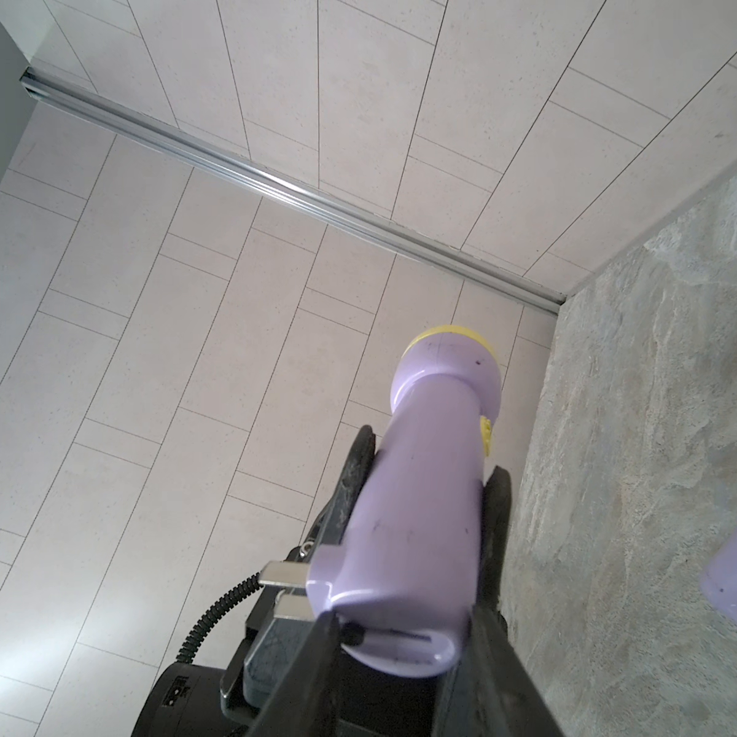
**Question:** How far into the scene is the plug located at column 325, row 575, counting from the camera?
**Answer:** 106 mm

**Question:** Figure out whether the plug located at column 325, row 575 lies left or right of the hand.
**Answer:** left

